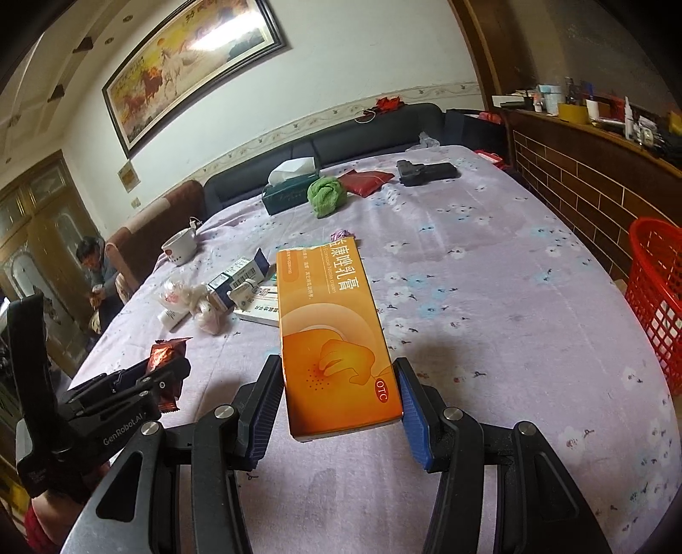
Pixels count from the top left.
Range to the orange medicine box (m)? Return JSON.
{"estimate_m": 0.102}
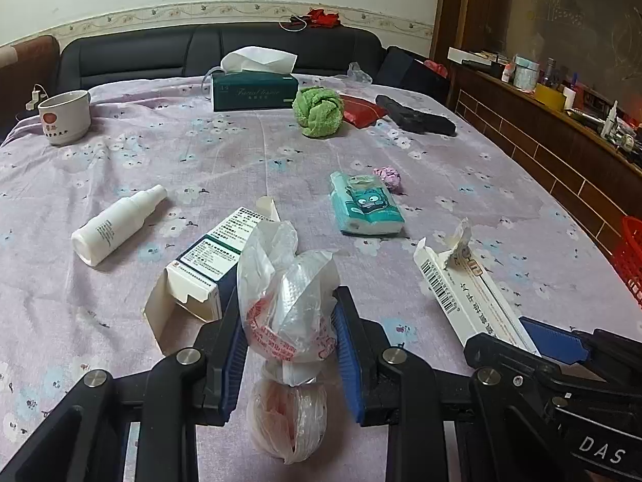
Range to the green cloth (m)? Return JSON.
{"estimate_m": 0.413}
